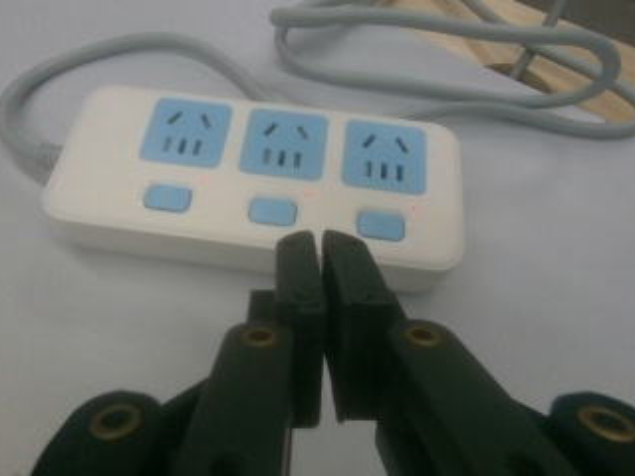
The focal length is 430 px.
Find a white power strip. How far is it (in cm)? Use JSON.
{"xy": [193, 175], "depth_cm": 17.4}
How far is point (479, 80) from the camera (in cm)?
23.7
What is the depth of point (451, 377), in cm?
6.0
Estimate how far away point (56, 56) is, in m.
0.244
